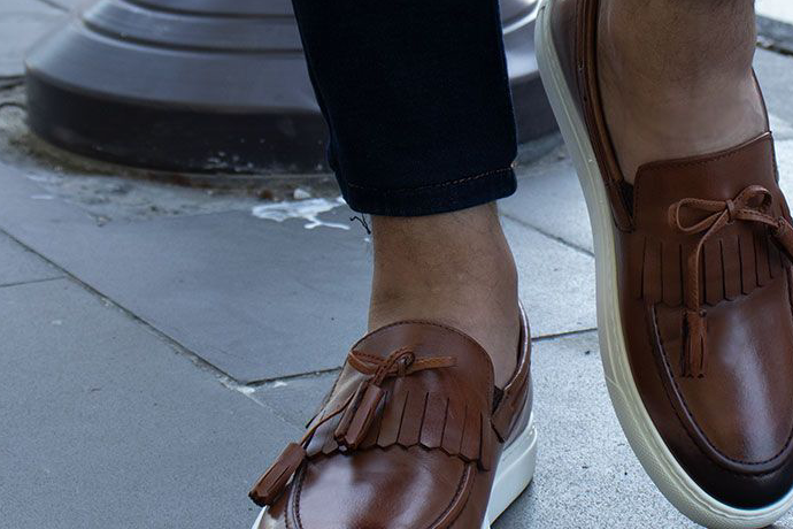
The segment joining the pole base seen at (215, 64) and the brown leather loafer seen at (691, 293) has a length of sixty-three centimetres.
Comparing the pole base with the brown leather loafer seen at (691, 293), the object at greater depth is the pole base.
